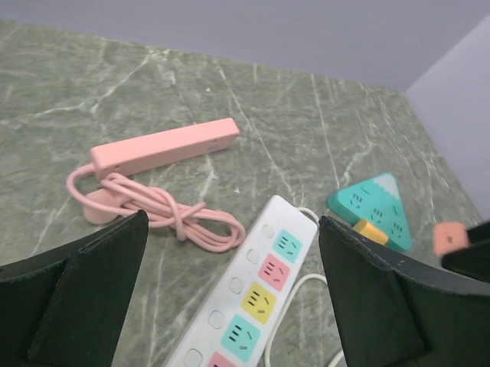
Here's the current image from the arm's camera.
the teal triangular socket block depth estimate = 487 mm.
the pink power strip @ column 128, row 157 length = 196 mm.
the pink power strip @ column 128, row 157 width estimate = 44 mm.
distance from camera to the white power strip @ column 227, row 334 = 300 mm.
